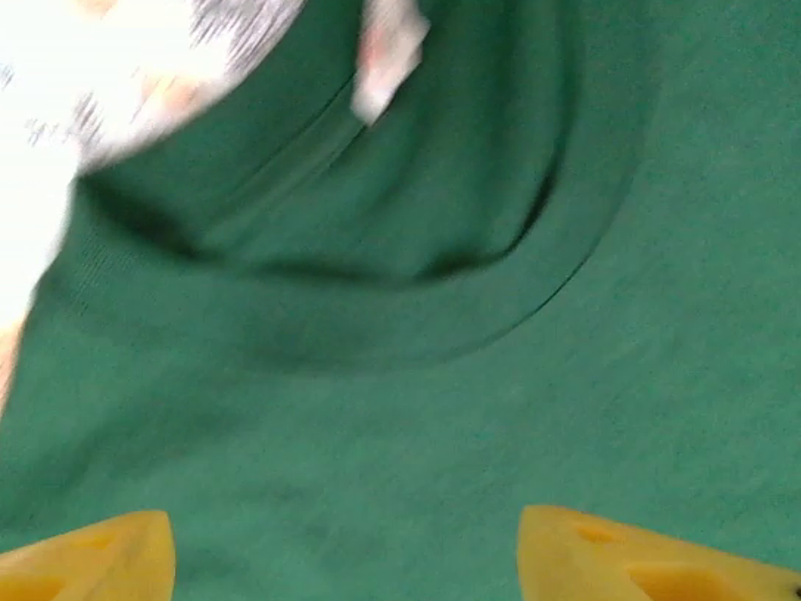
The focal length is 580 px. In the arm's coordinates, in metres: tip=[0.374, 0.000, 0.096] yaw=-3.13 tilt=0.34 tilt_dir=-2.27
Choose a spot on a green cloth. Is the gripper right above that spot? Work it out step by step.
Green cloth: at (324, 338)
Going straight down, the gripper lands at: (282, 386)
Offset right in the picture: about 0.013 m
Offset up in the picture: about 0.014 m
Picture right, in the arm's axes = (cos(yaw), sin(yaw)) = (cos(-3.13), sin(-3.13)) = (-1.000, -0.012)
Picture up, in the arm's axes = (-sin(yaw), cos(yaw)) = (0.012, -1.000)
Move = offset right * picture right + offset up * picture up = 0.013 * (-1.000, -0.012) + 0.014 * (0.012, -1.000) = (-0.013, -0.014) m
New position = tip + move = (0.374, 0.000) + (-0.013, -0.014) = (0.361, -0.014) m
Length of the move = sqrt((-0.013)^2 + (-0.014)^2) = 0.019 m
Lined up (within 0.02 m)? 0.019 < 0.02, so yes
